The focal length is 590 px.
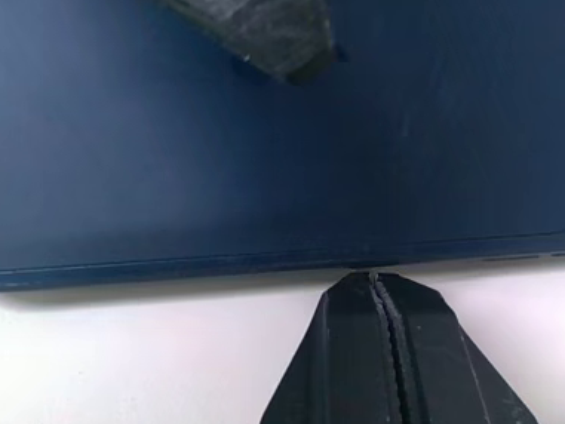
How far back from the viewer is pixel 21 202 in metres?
0.093

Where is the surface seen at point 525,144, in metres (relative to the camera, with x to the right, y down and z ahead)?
(0.044, -0.012, 0.104)

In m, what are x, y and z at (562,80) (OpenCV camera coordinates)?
(0.052, -0.024, 0.106)

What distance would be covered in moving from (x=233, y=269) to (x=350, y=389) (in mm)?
38

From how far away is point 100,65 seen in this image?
94mm

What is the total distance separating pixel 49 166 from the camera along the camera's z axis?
92 mm

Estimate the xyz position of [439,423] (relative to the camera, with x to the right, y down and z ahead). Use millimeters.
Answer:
(16, 22, 58)

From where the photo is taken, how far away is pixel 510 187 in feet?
0.339

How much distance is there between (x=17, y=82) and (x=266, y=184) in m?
0.041

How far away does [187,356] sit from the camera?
0.102m

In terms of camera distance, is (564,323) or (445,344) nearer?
(445,344)

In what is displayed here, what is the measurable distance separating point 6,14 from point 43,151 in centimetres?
2.1

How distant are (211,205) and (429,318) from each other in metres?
0.039

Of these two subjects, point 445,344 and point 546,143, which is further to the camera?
point 546,143

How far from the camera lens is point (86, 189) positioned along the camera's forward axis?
92 mm

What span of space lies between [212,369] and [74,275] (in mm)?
28

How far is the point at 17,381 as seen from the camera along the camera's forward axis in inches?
3.98

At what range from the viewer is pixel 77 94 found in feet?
0.306

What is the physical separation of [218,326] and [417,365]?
1.82 inches

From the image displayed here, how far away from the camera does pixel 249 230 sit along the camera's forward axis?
94mm

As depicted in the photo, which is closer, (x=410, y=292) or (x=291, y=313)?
(x=410, y=292)
